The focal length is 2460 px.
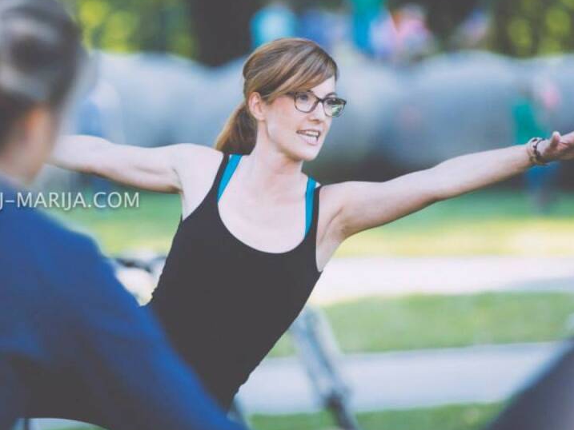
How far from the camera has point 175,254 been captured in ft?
20.9

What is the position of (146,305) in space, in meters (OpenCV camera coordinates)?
(-0.37, 0.24, 6.44)

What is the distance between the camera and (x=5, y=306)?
3.54 meters

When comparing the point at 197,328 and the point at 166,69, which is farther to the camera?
the point at 166,69

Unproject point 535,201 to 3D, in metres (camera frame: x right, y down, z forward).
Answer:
(3.25, -0.18, 32.26)

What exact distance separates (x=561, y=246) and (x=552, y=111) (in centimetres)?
648

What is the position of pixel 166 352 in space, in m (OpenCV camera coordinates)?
(-0.18, 0.20, 3.67)

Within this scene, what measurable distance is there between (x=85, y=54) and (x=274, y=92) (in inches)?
94.0

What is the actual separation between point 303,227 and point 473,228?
845 inches

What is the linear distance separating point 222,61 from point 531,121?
5.12m

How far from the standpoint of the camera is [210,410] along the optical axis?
363 cm

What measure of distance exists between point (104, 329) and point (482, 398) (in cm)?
941

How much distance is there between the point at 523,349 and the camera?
604 inches

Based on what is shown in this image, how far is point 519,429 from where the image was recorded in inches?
127

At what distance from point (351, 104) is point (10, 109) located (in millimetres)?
25619

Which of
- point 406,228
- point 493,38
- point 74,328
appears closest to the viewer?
point 74,328

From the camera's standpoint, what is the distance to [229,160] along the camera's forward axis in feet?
21.7

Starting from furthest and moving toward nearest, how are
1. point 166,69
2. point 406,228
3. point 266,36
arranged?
point 166,69 → point 406,228 → point 266,36

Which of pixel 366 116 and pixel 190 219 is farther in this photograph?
pixel 366 116

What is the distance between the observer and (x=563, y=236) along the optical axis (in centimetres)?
2668

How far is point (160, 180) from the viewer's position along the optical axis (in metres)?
6.62

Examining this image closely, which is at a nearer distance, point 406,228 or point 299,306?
point 299,306

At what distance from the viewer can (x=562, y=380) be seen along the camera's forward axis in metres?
3.31
